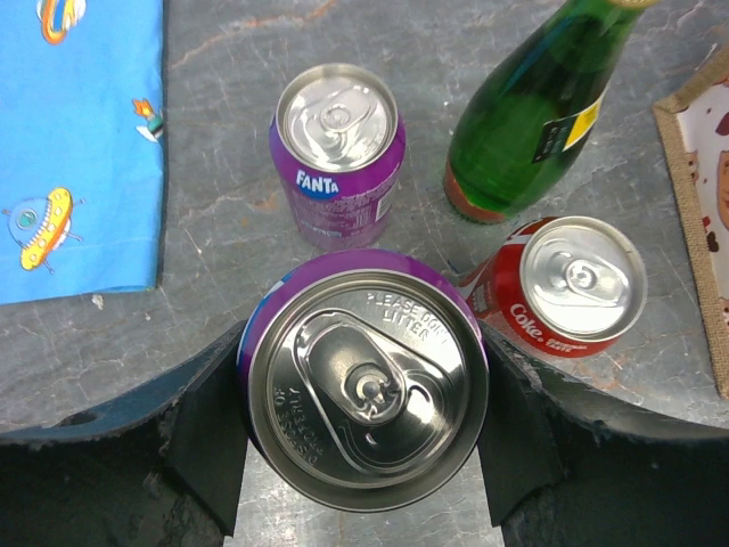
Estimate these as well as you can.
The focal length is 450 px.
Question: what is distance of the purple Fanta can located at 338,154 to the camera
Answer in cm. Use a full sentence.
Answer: The range from the camera to the purple Fanta can located at 338,154 is 19.4cm.

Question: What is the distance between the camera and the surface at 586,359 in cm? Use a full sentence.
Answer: As far as I can tell, the surface at 586,359 is 28.8cm from the camera.

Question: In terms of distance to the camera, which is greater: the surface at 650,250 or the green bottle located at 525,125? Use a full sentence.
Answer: Of the surface at 650,250 and the green bottle located at 525,125, the one farther from the camera is the surface at 650,250.

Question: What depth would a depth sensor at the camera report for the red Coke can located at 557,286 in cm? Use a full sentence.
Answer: The camera sees the red Coke can located at 557,286 at a depth of 18.2cm.

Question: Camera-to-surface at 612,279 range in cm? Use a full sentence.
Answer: The depth at the surface at 612,279 is 18.3cm.

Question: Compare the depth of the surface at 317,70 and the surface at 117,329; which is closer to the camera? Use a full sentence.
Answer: Checking the surface at 317,70 against the surface at 117,329, the one with less depth is the surface at 317,70.

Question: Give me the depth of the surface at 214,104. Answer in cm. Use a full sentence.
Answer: Seen from the camera, the surface at 214,104 lies at a depth of 32.0cm.

